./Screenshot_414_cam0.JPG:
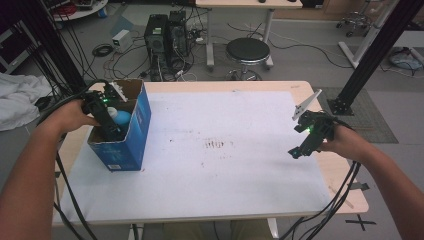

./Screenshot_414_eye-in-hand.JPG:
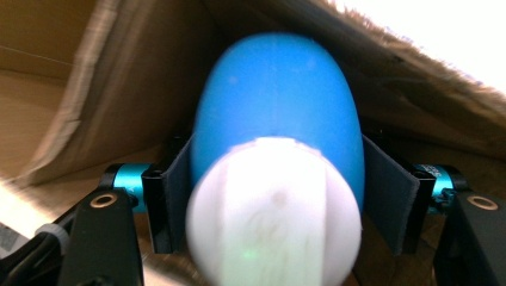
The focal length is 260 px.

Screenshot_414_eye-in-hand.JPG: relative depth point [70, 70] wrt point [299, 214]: 14.2 cm.
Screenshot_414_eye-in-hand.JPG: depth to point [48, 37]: 17.2 cm.
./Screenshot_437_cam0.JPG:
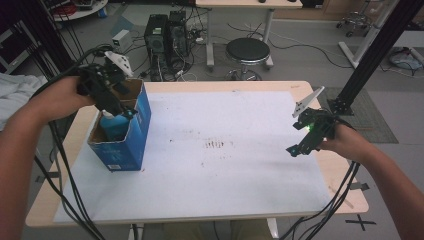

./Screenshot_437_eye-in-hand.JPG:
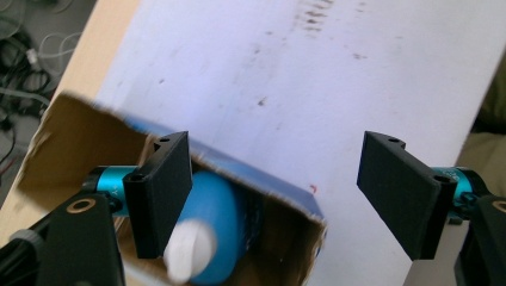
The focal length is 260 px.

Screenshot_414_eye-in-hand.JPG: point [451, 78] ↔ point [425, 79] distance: 0.7 cm.
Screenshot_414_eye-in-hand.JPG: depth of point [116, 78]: 10.1 cm.
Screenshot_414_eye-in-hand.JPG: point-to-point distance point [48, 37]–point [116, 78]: 11.9 cm.
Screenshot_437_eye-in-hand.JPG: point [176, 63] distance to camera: 38.7 cm.
